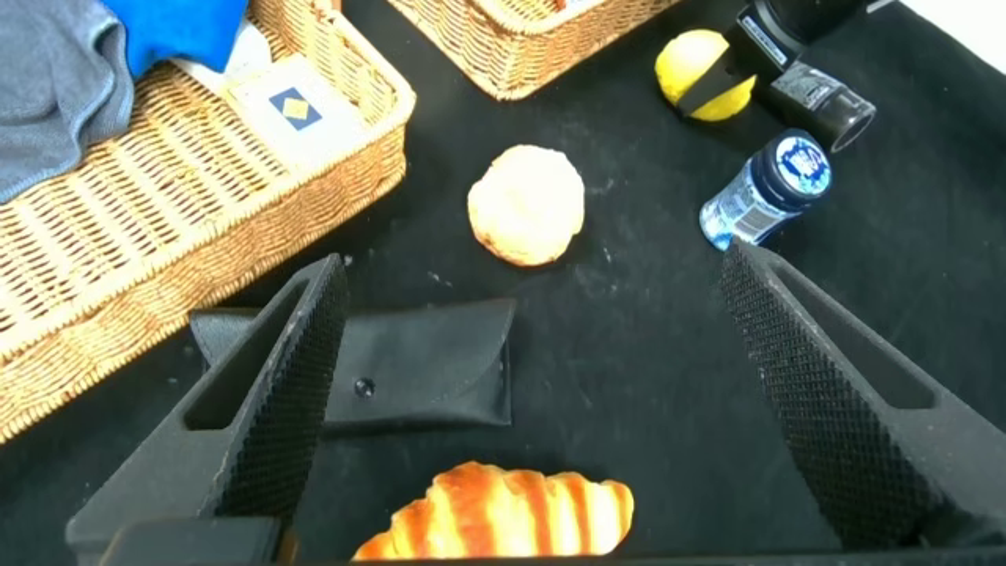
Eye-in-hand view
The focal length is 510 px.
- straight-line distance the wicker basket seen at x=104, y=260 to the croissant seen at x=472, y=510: 9.6 inches
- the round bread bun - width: 2.7 inches
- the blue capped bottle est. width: 1.8 inches
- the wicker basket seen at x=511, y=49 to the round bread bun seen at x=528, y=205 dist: 5.2 inches
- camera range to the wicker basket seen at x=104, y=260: 11.1 inches
